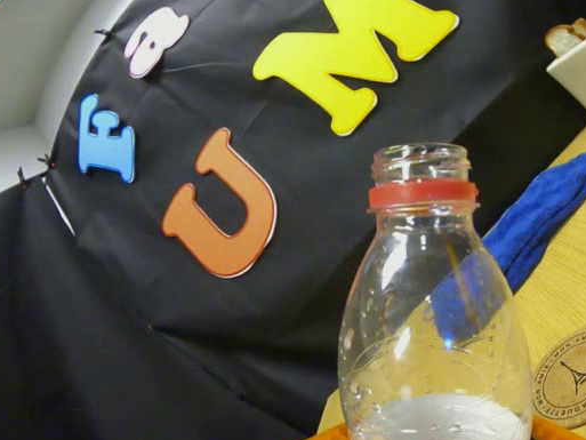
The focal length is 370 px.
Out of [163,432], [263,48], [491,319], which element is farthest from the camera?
[263,48]

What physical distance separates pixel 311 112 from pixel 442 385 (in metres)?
0.679

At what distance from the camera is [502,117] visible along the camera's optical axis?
1.843ft

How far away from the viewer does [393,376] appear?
8.4 cm

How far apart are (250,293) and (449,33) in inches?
28.05

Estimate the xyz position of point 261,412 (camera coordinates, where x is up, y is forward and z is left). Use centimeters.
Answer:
(-46.9, 71.8, 11.1)

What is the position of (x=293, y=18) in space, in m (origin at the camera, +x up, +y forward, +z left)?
(0.496, 0.696, 0.055)

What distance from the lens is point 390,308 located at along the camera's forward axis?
0.088 meters

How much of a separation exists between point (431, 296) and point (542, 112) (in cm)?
67.1

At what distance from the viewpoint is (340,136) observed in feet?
2.199

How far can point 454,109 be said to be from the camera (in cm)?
59.0

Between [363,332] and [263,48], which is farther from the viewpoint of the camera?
[263,48]

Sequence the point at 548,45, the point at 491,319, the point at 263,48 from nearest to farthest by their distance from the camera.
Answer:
the point at 491,319 < the point at 548,45 < the point at 263,48

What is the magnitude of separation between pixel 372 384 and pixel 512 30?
2.468ft

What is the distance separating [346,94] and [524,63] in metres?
0.350

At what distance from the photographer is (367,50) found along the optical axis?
641 mm

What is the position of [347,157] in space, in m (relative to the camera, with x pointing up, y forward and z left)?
(0.133, 0.666, -0.096)

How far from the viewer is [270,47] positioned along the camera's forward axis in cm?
71.6

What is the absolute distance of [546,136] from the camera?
54.5 cm

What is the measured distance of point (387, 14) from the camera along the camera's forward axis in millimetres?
621

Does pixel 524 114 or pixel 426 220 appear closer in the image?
pixel 426 220

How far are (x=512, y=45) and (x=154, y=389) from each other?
1081mm
